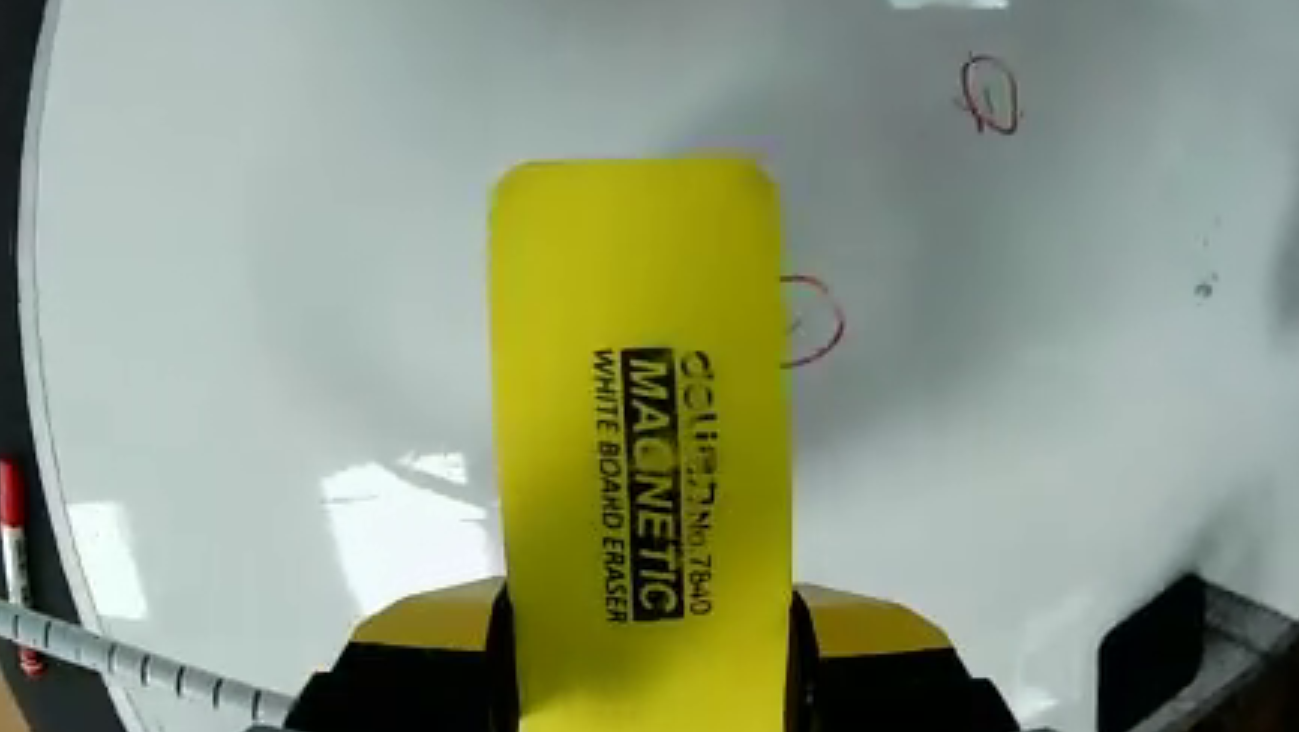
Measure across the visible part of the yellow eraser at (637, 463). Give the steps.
Actual size ≈ 4.3 cm
Endpoints: (499, 469), (787, 458)
Apparent size = sqrt((787 - 499)^2 + (469 - 458)^2) = 288 px
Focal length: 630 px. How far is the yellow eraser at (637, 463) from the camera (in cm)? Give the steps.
Distance from the camera = focal length * actual size / apparent size = 630 * 4.3 / 288 = 9.4 cm
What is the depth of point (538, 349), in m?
0.092
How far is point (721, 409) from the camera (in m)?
0.093
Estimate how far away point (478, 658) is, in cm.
7.3
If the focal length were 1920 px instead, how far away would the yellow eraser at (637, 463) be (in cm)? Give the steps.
Distance from the camera = focal length * actual size / apparent size = 1920 * 4.3 / 288 = 28.7 cm
